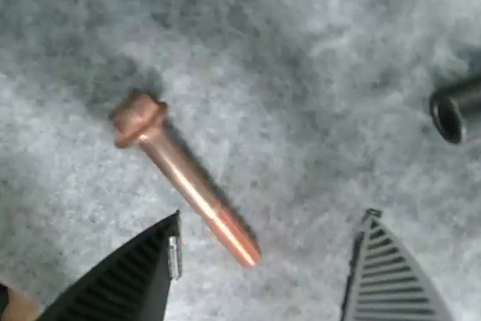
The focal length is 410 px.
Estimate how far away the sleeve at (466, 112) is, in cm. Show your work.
Real size ≈ 1.9 cm
Edges: (455, 82), (476, 138)
Apparent size = √((476 - 455)² + (138 - 82)²) = 60 px
Distance = focal length × real size / apparent size = 410 × 1.9 / 60 = 13.0 cm
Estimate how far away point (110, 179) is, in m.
0.14
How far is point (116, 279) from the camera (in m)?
0.10
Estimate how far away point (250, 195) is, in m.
0.15
